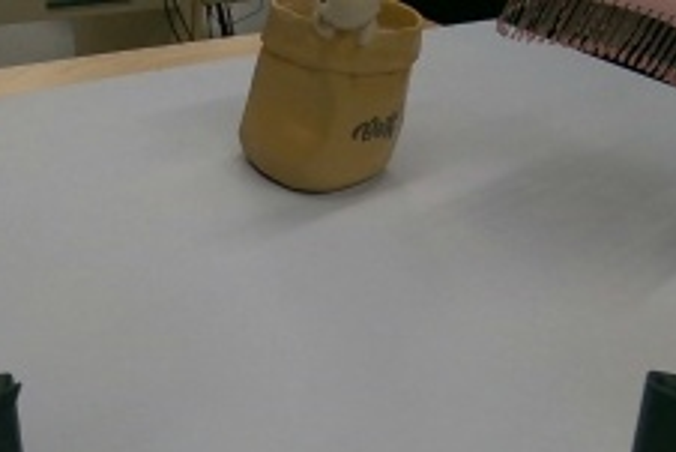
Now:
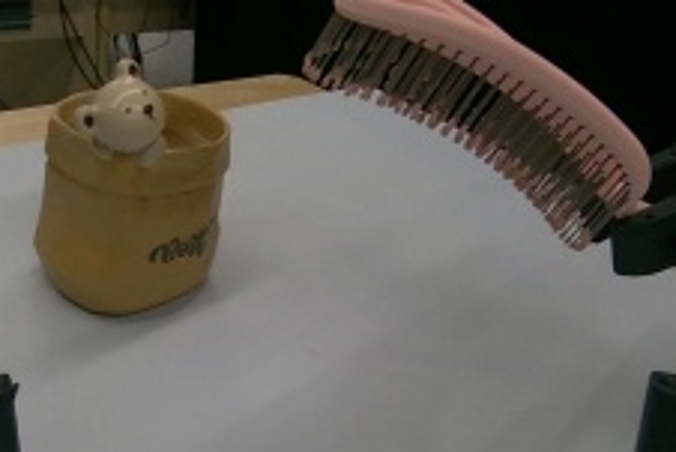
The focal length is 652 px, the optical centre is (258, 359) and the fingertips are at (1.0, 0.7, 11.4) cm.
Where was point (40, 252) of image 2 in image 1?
[243, 141]
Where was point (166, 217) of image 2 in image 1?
[369, 96]
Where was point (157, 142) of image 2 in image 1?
[372, 21]
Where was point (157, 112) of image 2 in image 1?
out of view
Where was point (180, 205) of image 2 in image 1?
[383, 85]
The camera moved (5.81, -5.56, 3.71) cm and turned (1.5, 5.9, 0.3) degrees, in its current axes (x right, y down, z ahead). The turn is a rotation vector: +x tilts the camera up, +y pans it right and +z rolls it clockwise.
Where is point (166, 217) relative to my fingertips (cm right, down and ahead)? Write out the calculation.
In image 1: (369, 96)
Lens distortion: small
With the camera's turn undone = (369, 96) rotated by (-1.5, -5.9, -0.3) degrees = (299, 118)
Disparity in x = 299 - 166 = 133 px
Pixels from centre = 299 - 258 = 41 px
Depth = (focal length * move right - pixels from centre * move ahead) / disparity = (652 * 5.81 - 41 * 3.71) / 133 = (3788.12 - 152.11) / 133 = 3636.01 / 133 = 27.3 cm
Right of the camera = (x - centre x) * depth / focal length = (166 - 258) * 27.3 / 652 = -3.9 cm
Down from the camera = (y - centre y) * depth / focal length = (217 - 359) * 27.3 / 652 = -5.9 cm
From the fingertips = (right, down, depth) - fingertips = (-3.9, -5.9, 27.3) - (1.0, 0.7, 11.4) = (-4.9, -6.6, 15.9) cm
Between the fingers? no
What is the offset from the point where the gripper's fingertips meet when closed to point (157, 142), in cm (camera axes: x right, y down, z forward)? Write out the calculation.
In image 1: (372, 21)
Lens distortion: small
With the camera's turn undone = (372, 21) rotated by (-1.5, -5.9, -0.3) degrees = (301, 46)
Disparity in x = 301 - 157 = 144 px
Pixels from centre = 301 - 258 = 43 px
Depth = (focal length * move right - pixels from centre * move ahead) / disparity = (652 * 5.81 - 43 * 3.71) / 144 = (3788.12 - 159.53) / 144 = 3628.59 / 144 = 25.2 cm
Right of the camera = (x - centre x) * depth / focal length = (157 - 258) * 25.2 / 652 = -3.9 cm
Down from the camera = (y - centre y) * depth / focal length = (142 - 359) * 25.2 / 652 = -8.4 cm
From the fingertips = (right, down, depth) - fingertips = (-3.9, -8.4, 25.2) - (1.0, 0.7, 11.4) = (-4.9, -9.1, 13.8) cm
Between the fingers? no
